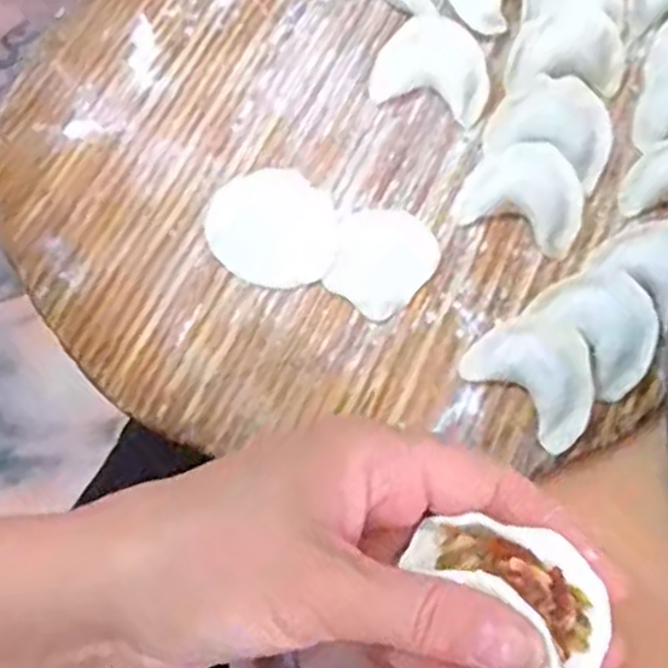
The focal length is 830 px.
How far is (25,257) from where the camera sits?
0.387 metres

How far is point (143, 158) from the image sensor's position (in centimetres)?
41.0

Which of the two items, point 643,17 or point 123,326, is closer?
point 123,326

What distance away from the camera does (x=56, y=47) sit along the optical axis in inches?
17.57

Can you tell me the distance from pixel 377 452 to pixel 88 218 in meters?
0.222

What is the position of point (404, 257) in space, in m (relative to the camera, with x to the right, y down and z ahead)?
(0.032, -0.033, 0.382)

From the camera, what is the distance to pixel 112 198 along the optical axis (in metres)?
0.400

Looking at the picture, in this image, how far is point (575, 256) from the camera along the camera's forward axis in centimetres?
37.9

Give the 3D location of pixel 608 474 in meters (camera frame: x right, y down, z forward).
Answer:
(0.121, 0.062, 0.357)

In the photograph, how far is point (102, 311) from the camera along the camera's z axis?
372mm

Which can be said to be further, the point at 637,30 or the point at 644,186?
the point at 637,30

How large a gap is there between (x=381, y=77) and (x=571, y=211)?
117 millimetres

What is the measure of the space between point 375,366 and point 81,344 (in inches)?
4.99

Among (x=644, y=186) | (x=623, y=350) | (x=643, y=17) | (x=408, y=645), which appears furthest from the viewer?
(x=643, y=17)

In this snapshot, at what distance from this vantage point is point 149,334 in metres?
0.367

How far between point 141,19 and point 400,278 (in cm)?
19.6

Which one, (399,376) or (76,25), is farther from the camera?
(76,25)

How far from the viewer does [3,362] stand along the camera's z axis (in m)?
1.200

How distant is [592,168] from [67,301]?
0.243 meters

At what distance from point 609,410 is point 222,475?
0.194 metres

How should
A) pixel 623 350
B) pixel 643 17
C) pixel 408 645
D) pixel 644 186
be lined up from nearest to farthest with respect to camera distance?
pixel 408 645 < pixel 623 350 < pixel 644 186 < pixel 643 17

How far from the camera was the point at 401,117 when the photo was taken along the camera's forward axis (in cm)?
41.9

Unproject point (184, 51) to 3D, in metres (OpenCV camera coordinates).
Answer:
(-0.074, -0.138, 0.439)
